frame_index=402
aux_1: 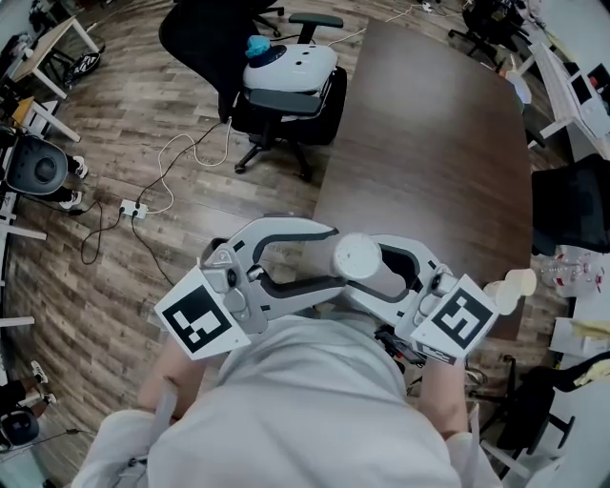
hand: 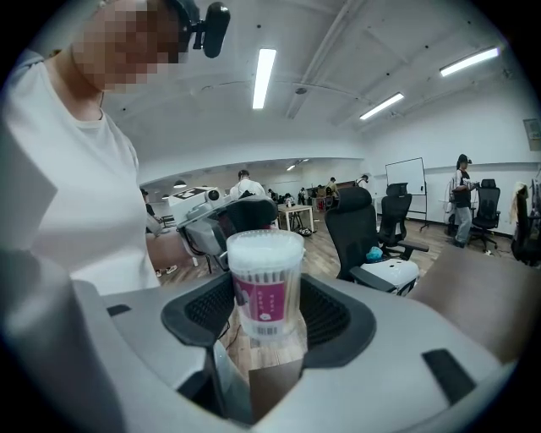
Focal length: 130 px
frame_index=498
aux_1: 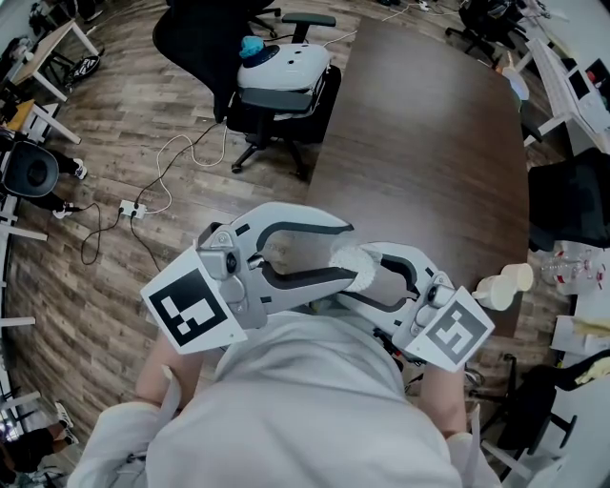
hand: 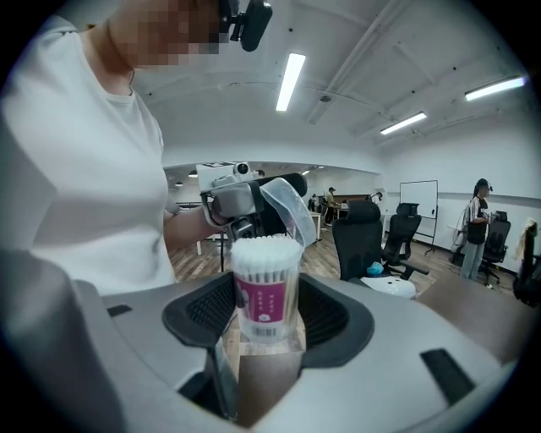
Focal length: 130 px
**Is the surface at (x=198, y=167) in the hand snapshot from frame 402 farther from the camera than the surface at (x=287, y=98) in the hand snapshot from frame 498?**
yes

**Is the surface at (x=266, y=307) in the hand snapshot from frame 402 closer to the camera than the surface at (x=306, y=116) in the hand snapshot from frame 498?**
yes

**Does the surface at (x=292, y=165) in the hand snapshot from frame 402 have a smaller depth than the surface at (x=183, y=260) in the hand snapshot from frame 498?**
no

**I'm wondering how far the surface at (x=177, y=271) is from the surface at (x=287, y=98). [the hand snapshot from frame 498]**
roughly 3.40m

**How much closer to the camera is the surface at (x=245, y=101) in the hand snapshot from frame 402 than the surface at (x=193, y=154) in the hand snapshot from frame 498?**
0.53m

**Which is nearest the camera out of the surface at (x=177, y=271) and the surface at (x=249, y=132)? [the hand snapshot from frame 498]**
the surface at (x=177, y=271)

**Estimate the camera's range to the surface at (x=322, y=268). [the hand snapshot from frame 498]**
roughly 2.00m

